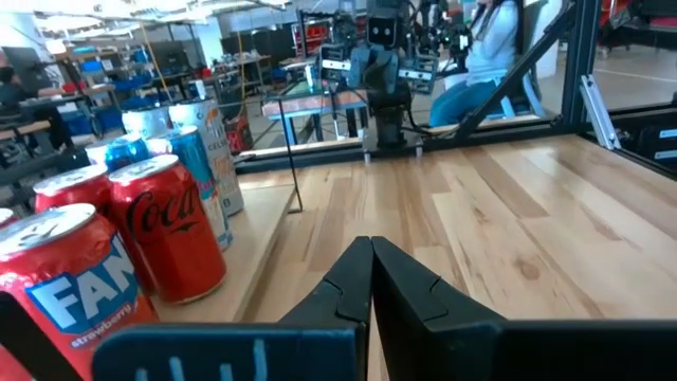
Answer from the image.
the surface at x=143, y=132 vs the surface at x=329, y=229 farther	surface at x=329, y=229
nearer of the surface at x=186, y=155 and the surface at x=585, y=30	surface at x=186, y=155
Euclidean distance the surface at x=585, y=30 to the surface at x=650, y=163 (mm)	268
